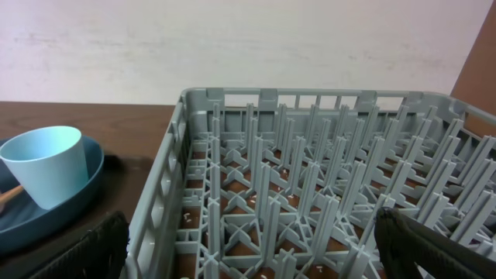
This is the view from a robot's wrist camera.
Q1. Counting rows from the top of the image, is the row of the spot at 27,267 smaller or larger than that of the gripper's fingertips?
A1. Larger.

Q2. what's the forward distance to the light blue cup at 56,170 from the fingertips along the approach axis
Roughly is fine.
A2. 16 cm forward.

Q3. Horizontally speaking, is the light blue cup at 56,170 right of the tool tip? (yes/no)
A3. no

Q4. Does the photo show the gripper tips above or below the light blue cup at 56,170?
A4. Below.

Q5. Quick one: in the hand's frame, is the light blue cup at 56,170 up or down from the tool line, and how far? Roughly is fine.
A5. 7 cm down.

